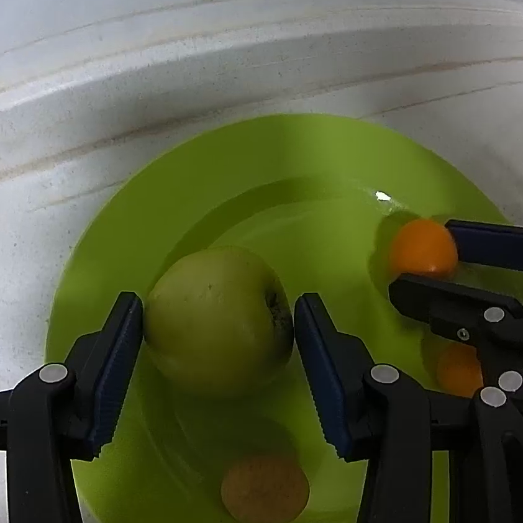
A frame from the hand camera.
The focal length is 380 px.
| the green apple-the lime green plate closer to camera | The green apple. |
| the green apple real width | 4 centimetres. |
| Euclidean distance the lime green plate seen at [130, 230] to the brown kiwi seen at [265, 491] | 11 centimetres. |
